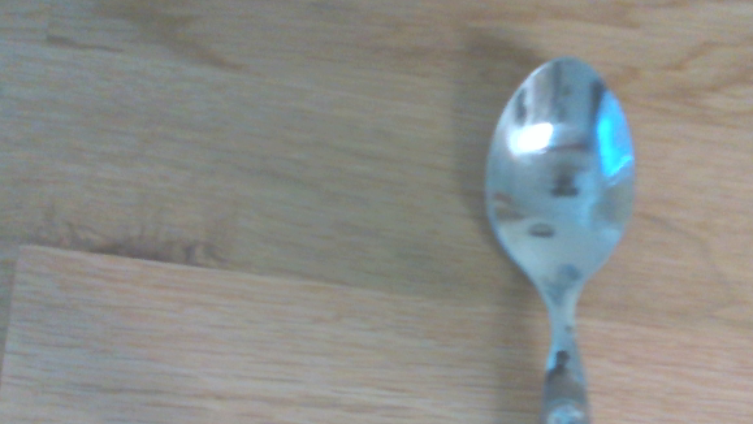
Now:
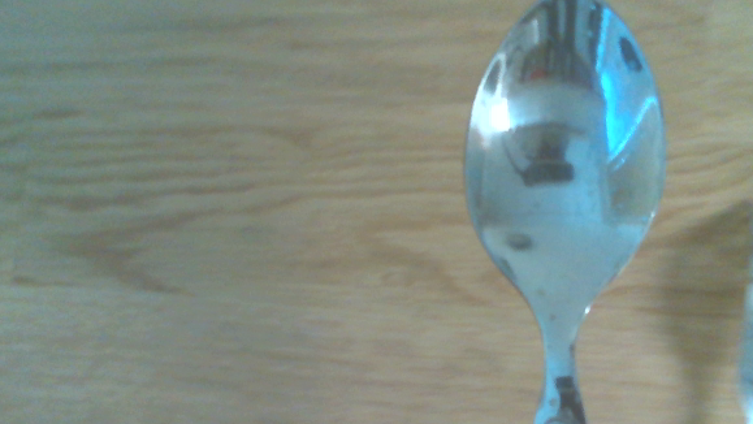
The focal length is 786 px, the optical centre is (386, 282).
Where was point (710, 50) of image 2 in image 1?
out of view
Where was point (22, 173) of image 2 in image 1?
out of view
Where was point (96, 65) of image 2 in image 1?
out of view
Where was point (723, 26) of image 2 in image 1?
out of view
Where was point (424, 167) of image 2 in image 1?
out of view
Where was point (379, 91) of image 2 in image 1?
out of view
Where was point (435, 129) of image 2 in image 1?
out of view
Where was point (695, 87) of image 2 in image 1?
out of view
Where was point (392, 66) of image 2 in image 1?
out of view
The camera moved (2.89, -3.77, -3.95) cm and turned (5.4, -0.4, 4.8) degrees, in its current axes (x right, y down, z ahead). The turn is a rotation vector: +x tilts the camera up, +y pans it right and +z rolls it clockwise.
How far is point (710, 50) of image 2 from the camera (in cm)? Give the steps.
In image 1: out of view, so can't triangulate
Estimated depth ~ 23.6 cm
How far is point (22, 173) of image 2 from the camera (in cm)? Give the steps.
In image 1: out of view, so can't triangulate
Estimated depth ~ 25.0 cm
